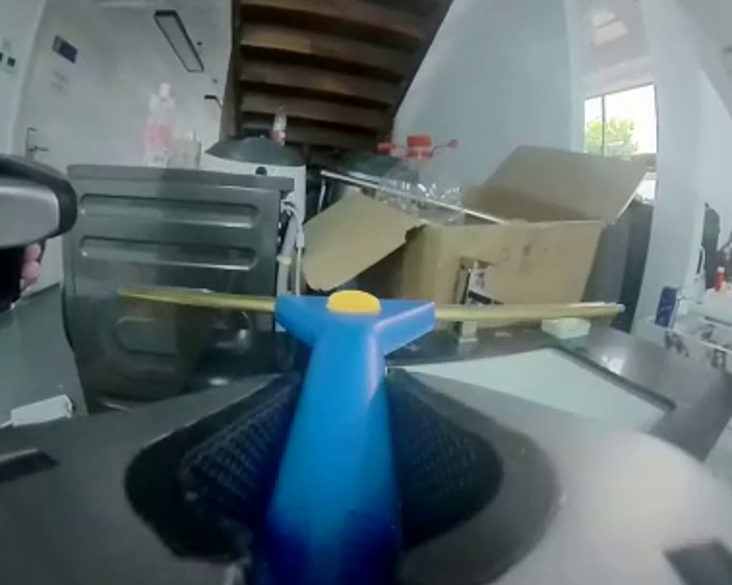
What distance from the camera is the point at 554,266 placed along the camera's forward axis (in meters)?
0.676

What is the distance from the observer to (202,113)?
335.8 centimetres

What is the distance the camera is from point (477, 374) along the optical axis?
0.526 meters

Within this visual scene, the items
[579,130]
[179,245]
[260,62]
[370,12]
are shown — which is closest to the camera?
[179,245]

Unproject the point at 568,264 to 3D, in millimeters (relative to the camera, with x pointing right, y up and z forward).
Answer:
(525, 53, 687)

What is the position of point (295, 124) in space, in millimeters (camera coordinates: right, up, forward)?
(-593, 1395, 2146)

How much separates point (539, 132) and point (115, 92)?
10.766ft

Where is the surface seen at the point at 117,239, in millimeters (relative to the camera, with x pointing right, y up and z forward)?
(-531, 90, 499)

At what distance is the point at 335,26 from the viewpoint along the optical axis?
136.8 cm

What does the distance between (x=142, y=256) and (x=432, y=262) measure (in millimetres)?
621

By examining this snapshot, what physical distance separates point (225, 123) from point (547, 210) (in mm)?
2221

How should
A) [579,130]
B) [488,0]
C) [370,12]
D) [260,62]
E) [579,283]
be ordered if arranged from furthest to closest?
[260,62], [370,12], [488,0], [579,130], [579,283]

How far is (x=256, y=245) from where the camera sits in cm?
60.1

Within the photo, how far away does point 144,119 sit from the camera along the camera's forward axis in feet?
7.571

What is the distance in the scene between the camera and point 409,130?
205.3cm

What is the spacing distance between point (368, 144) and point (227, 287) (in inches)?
87.86

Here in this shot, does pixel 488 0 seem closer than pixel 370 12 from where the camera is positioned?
Yes

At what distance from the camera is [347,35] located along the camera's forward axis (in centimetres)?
145.2

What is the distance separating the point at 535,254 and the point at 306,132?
2.199 meters

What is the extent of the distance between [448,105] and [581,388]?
67.55 inches

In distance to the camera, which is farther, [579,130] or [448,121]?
[448,121]

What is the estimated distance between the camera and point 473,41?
1.246 m

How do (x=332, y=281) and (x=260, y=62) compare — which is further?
(x=260, y=62)
